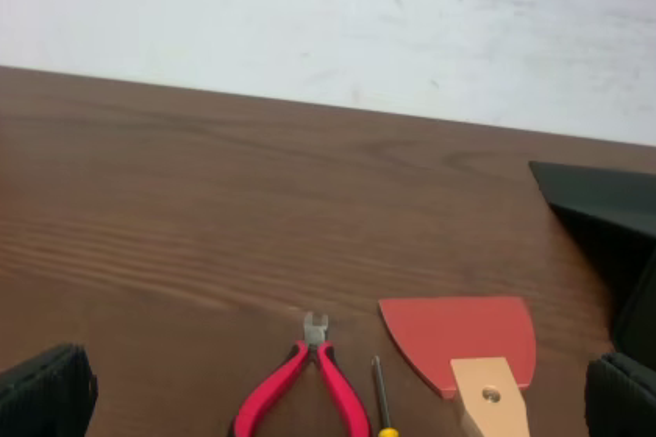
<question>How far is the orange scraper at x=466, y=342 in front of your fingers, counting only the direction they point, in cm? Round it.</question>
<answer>17 centimetres more.</answer>
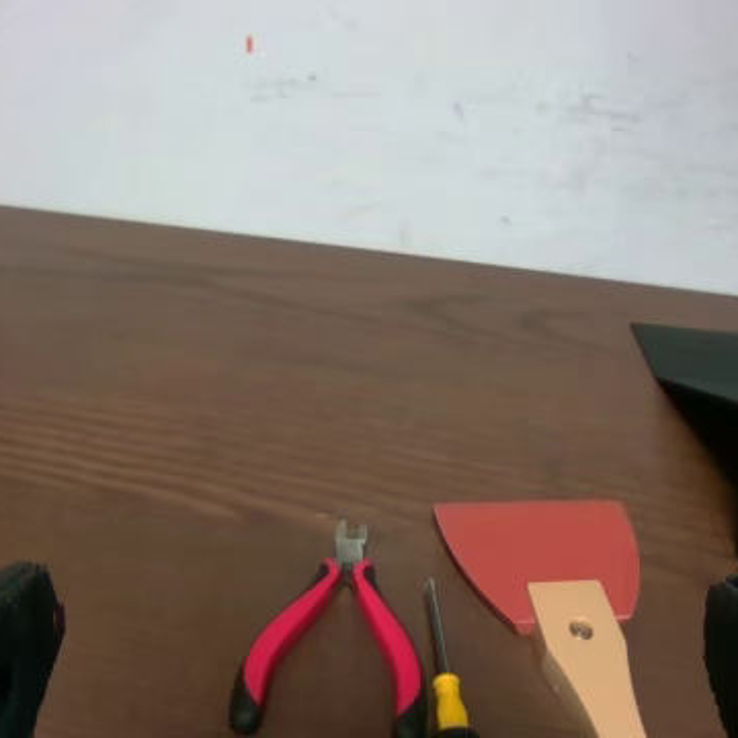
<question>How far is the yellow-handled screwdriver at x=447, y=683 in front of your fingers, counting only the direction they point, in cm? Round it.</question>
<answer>10 centimetres more.</answer>
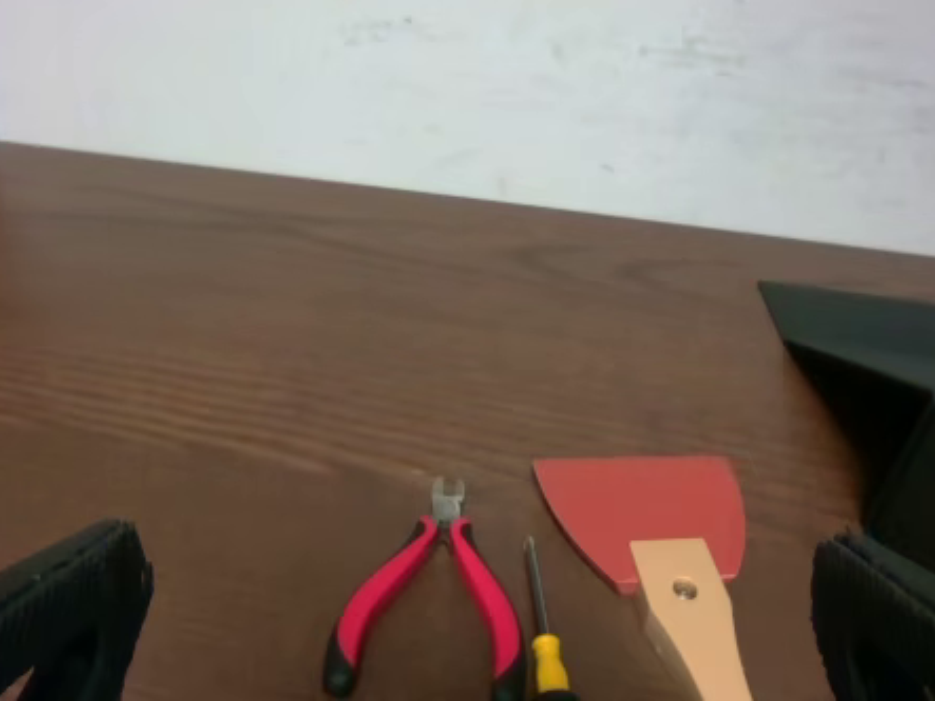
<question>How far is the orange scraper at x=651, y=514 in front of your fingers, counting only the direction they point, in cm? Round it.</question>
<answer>17 centimetres more.</answer>
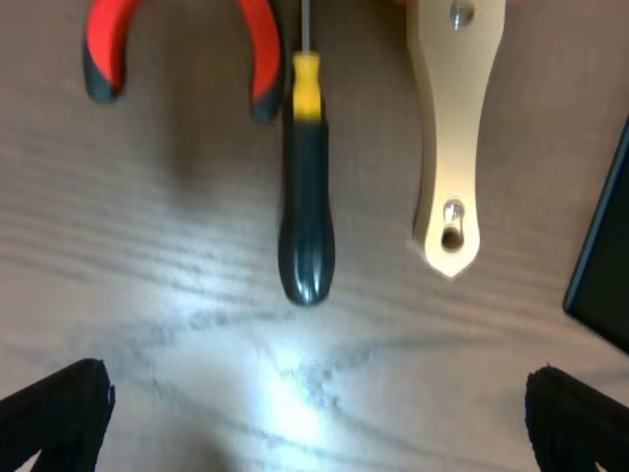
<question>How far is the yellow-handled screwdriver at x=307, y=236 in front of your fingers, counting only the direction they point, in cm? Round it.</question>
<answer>8 centimetres more.</answer>
